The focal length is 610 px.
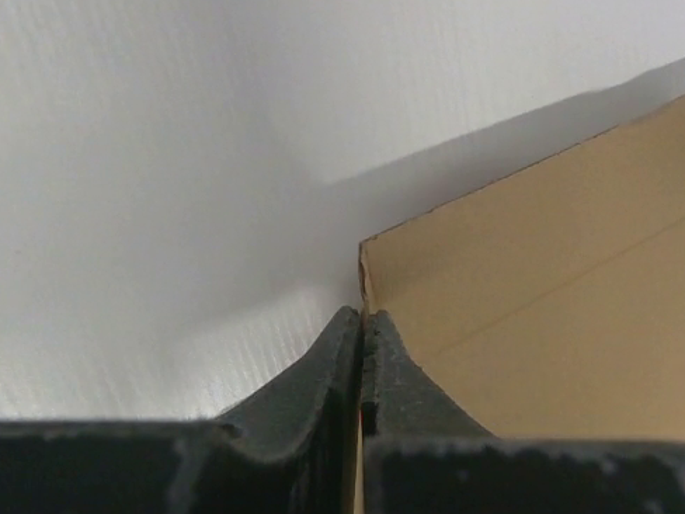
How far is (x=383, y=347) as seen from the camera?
0.368ft

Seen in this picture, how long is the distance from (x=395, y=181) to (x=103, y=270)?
0.295ft

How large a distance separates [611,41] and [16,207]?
0.20 m

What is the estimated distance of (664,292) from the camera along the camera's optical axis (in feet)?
0.75

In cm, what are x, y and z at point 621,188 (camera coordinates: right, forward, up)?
(10.0, 20.9, 2.4)

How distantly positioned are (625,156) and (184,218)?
15.1cm

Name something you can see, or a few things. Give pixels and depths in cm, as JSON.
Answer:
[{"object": "paper box", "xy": [611, 274], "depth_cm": 21.6}]

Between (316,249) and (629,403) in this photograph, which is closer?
(316,249)

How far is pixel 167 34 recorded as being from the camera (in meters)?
0.17

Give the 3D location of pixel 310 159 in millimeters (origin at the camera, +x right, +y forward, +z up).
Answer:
(-9, 184, 29)

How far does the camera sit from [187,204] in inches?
6.88

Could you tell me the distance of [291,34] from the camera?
176 millimetres

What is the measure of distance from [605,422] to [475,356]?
7.4 cm

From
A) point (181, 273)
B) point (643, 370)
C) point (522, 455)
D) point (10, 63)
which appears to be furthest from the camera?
point (643, 370)

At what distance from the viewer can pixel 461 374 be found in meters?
0.20

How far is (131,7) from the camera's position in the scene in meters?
0.16

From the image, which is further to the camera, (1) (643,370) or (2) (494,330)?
(1) (643,370)

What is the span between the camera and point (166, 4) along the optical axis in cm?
16.4
